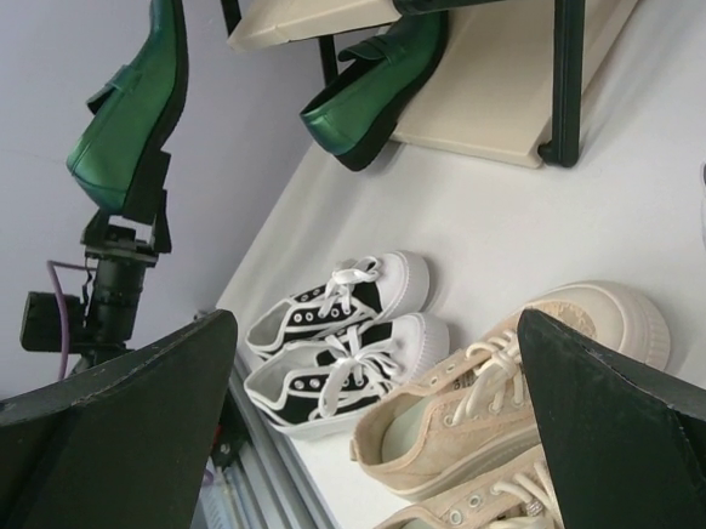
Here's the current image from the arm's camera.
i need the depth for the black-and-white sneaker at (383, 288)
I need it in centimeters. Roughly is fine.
50cm
